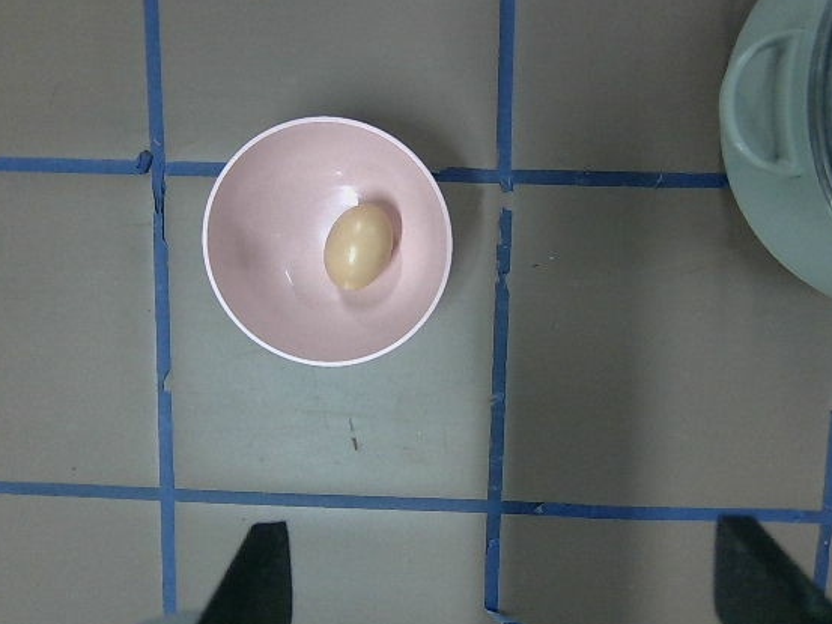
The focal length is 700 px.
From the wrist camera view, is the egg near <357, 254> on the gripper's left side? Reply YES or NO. YES
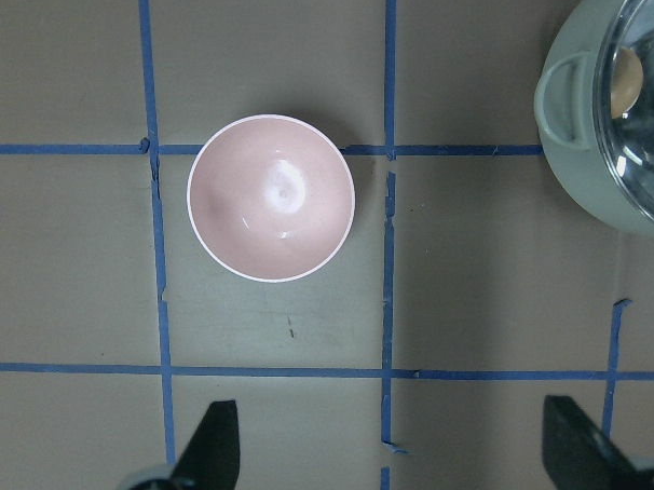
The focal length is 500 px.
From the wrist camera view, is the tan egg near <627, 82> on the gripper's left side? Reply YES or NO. NO
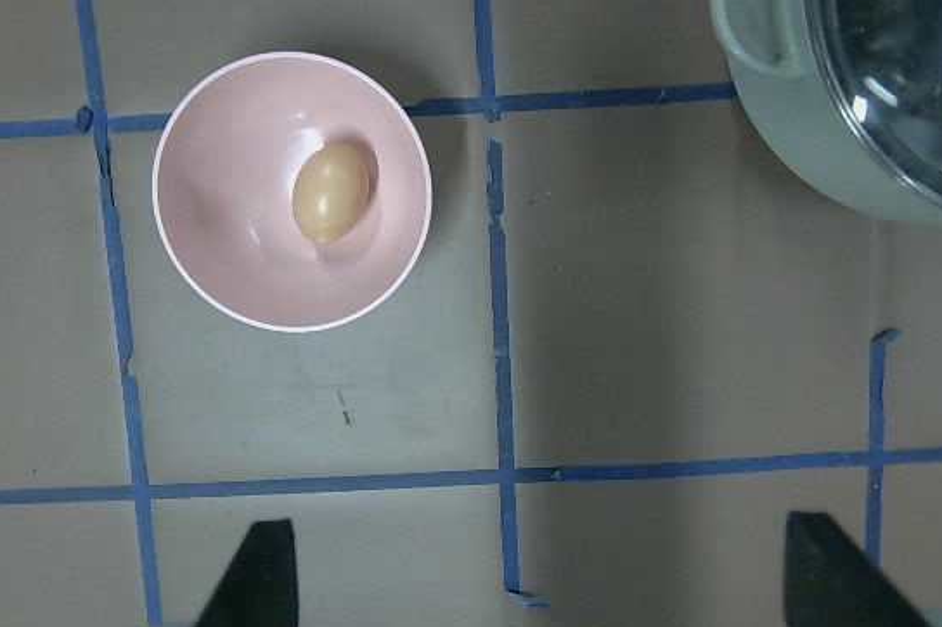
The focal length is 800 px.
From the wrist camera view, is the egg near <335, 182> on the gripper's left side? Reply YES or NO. YES
